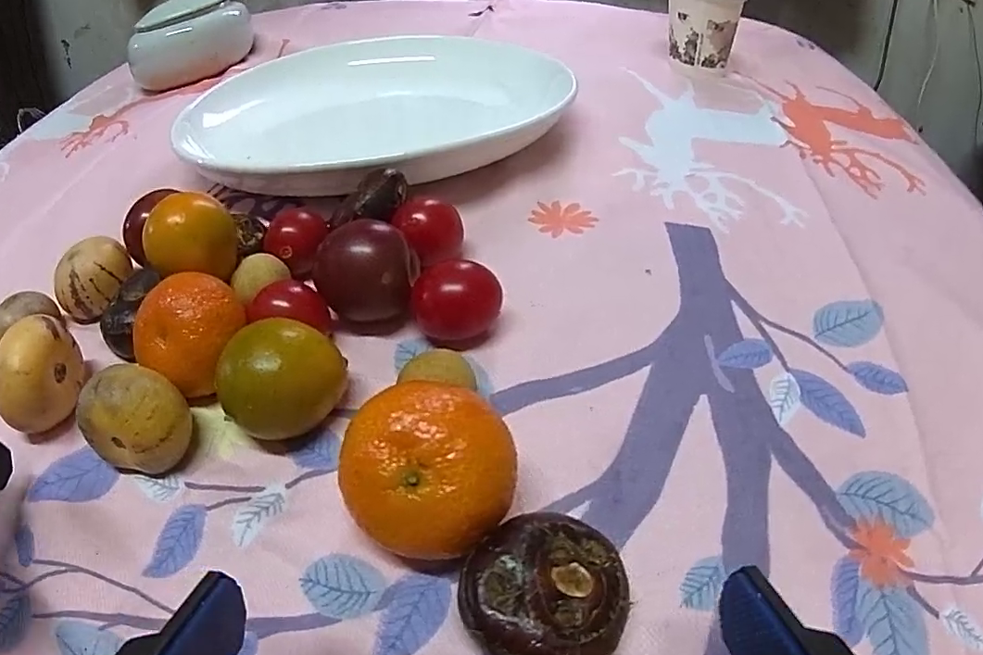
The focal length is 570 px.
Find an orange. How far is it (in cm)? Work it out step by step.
Pixel: (428, 461)
Opposite edges: (340, 458), (514, 484)
Size in the image = sqrt((514 - 340)**2 + (484 - 458)**2) = 176 px
True size ~ 4.3 cm
Distance from the camera = focal length * true size / size in the image = 570 * 4.3 / 176 = 13.9 cm
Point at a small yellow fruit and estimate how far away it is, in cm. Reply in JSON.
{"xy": [37, 373], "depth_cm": 16.4}
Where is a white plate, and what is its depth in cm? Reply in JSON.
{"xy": [305, 122], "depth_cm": 33.7}
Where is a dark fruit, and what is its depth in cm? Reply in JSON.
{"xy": [541, 591], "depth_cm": 12.7}
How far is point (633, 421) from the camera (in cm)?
18.7
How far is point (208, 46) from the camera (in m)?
0.429
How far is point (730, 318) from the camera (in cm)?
21.8
